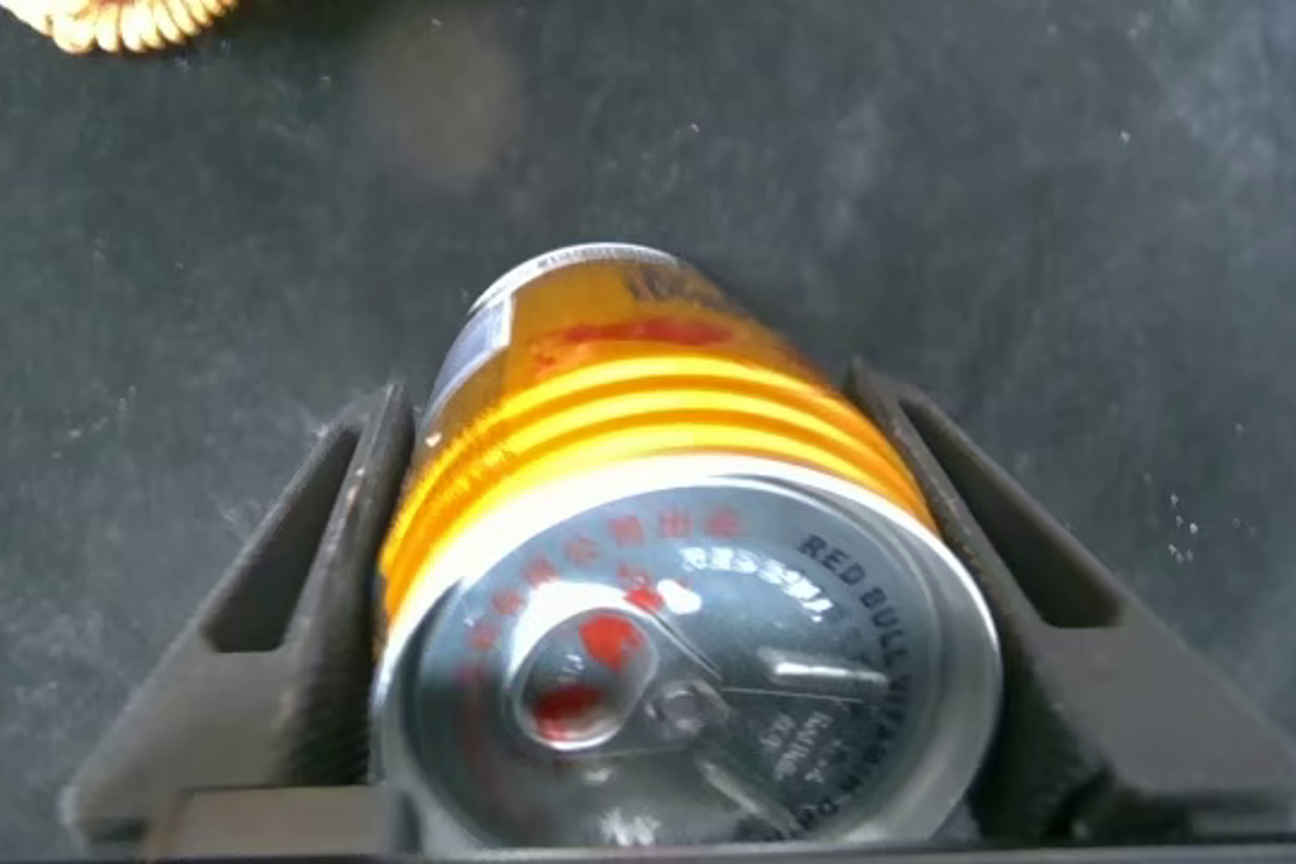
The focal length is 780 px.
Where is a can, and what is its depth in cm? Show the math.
Location: (687, 668)
Endpoints: (383, 550), (937, 537)
Span in the image = sqrt((937 - 383)^2 + (550 - 537)^2) = 554 px
Actual span ≈ 5.3 cm
Distance from the camera = focal length * actual span / span in the image = 780 * 5.3 / 554 = 7.5 cm
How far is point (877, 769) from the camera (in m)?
0.08
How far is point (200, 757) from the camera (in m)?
0.07
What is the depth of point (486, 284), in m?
0.16
